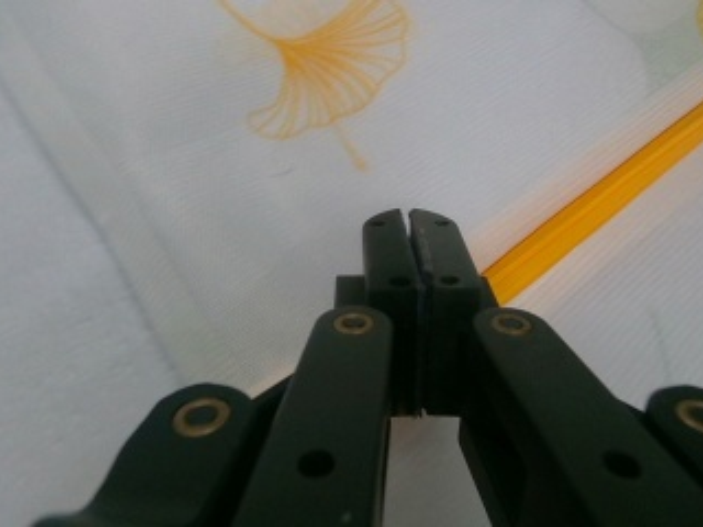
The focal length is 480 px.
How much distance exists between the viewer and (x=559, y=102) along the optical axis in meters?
0.127

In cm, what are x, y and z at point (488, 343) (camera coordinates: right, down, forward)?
(2.0, 1.2, 6.8)

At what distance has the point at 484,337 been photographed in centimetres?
6.9

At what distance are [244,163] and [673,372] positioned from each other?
114 millimetres

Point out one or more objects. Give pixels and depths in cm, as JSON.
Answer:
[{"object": "zipper", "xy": [633, 174], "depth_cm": 12.1}, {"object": "bag", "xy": [238, 198], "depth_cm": 11.8}]

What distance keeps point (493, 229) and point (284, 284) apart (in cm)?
5.2

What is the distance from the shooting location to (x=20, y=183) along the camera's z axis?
12.0 centimetres

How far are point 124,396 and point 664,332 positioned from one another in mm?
124

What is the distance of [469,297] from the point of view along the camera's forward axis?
0.252 ft

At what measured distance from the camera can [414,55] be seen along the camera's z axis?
13.1 centimetres

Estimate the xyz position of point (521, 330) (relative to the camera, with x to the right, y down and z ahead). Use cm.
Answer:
(2.6, 1.0, 7.1)

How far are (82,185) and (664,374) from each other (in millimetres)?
146

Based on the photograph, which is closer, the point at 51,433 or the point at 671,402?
the point at 671,402

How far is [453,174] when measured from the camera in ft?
0.396

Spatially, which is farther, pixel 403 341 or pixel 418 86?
pixel 418 86

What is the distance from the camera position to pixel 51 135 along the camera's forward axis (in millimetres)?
124

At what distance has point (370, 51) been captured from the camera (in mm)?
132
